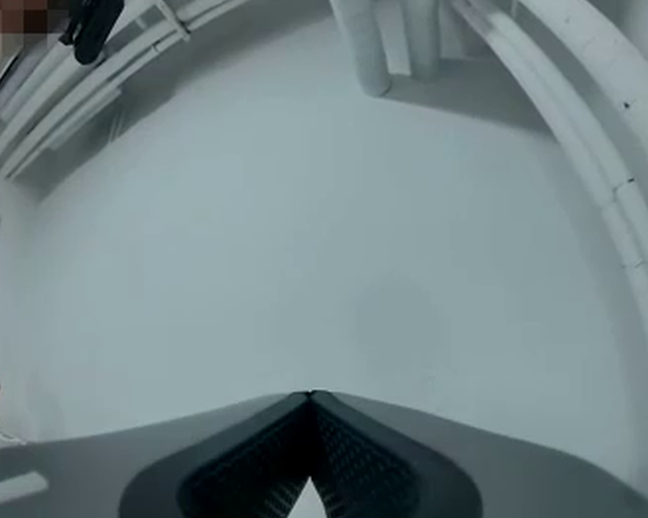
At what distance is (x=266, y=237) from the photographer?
1.020 meters

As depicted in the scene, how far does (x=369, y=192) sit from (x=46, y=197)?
265.5cm

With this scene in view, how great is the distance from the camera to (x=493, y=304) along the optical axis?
2.394ft

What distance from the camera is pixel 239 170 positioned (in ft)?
3.778

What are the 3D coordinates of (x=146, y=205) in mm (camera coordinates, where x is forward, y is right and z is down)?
(1309, -867, -256)

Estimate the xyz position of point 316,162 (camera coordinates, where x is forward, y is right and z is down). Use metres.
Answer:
(1.035, -0.028, -0.347)

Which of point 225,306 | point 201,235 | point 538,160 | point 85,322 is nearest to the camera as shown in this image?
point 538,160

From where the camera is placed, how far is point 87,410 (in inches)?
44.17

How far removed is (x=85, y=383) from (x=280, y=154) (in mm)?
1429

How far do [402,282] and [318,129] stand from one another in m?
0.662

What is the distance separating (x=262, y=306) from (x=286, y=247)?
21.1 cm

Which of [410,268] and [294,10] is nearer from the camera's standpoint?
[410,268]

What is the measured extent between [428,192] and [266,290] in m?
0.602

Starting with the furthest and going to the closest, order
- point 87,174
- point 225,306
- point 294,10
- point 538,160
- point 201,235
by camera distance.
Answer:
1. point 87,174
2. point 294,10
3. point 201,235
4. point 225,306
5. point 538,160

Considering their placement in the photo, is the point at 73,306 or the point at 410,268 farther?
the point at 73,306

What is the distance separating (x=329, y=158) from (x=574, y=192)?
2.607 feet

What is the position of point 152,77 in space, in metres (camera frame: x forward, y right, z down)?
(1.727, -1.219, -1.285)

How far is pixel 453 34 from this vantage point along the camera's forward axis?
0.895 m

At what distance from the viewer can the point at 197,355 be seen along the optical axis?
99.4 centimetres

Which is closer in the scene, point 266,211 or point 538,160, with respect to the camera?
point 538,160

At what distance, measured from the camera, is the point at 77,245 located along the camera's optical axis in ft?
4.829

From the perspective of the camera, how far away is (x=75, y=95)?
1335 mm

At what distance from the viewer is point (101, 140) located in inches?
68.21
